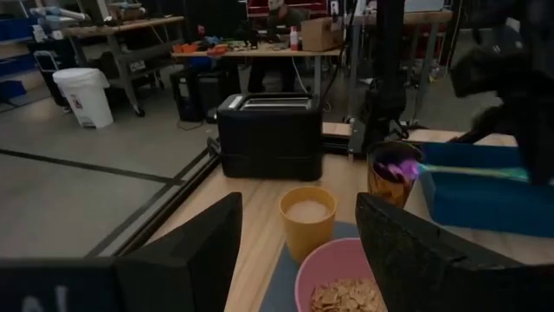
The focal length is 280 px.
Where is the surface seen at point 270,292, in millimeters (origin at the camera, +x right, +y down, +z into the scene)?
(-12, 185, 387)

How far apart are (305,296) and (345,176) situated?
33.5 cm

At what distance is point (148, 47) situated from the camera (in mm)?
3541

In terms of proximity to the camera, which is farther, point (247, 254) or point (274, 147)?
point (274, 147)

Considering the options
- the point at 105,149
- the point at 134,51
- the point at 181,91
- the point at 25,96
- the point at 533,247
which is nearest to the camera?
the point at 533,247

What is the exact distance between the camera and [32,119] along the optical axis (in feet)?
11.668

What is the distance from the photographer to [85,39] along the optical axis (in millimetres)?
3269

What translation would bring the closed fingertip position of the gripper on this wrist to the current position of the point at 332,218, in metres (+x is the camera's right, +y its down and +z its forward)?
(0.061, 0.060, 0.260)

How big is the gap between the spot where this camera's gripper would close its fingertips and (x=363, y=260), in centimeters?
30.1

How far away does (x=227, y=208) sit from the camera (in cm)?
8.8

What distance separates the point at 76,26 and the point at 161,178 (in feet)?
7.662

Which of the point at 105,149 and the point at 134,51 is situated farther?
the point at 134,51

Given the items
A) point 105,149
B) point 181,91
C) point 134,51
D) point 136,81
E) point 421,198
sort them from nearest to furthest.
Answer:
point 421,198 → point 105,149 → point 181,91 → point 134,51 → point 136,81

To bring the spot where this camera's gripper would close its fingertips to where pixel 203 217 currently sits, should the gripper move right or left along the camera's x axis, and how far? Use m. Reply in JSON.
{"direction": "left", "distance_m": 0.032}

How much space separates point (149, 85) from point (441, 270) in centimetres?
474.4

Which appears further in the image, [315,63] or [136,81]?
[136,81]

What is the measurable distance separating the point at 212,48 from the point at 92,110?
1.519 metres

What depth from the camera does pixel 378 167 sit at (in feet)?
1.513

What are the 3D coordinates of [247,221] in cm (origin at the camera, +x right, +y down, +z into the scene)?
(-5.8, 11.5, 51.5)

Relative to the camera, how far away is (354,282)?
364mm

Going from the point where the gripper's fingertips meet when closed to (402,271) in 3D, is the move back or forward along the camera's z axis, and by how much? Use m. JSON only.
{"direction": "back", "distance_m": 0.034}

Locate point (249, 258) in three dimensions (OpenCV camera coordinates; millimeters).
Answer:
(-46, 158, 442)

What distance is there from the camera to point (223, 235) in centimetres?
8.0

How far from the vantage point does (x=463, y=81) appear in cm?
29.7

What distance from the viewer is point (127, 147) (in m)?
2.690

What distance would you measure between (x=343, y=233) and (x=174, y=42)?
3795mm

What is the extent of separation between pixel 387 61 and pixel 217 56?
8.305 ft
